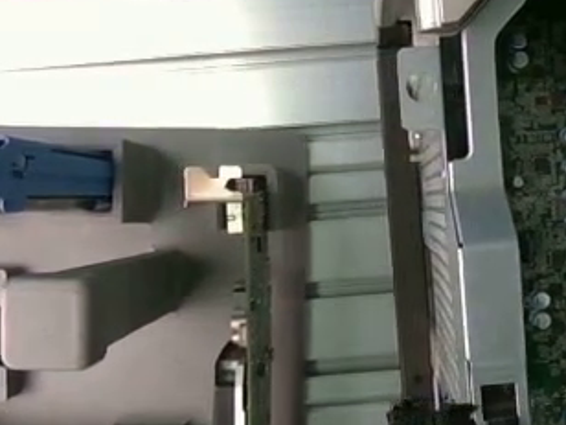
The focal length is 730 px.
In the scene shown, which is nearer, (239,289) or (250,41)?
(239,289)

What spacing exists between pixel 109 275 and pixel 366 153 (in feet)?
0.503

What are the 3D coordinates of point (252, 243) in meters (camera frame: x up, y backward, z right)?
(-0.013, -0.295, -0.011)

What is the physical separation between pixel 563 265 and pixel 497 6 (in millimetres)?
169

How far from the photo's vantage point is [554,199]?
0.335 meters

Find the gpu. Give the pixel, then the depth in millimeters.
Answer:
(245,337), 293 millimeters

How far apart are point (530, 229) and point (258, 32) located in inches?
6.62

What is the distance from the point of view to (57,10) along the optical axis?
388mm

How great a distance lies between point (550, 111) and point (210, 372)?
0.213 meters

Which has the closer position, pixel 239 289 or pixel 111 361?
pixel 239 289

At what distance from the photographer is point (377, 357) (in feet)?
1.206

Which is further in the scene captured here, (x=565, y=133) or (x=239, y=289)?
(x=565, y=133)

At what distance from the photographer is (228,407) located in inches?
11.67

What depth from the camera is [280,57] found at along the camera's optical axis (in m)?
0.371

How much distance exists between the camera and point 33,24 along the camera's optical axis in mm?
390

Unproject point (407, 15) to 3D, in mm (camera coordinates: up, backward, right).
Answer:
(83, -301, 52)

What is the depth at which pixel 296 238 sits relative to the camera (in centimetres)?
37.1

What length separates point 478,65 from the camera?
21.0 cm
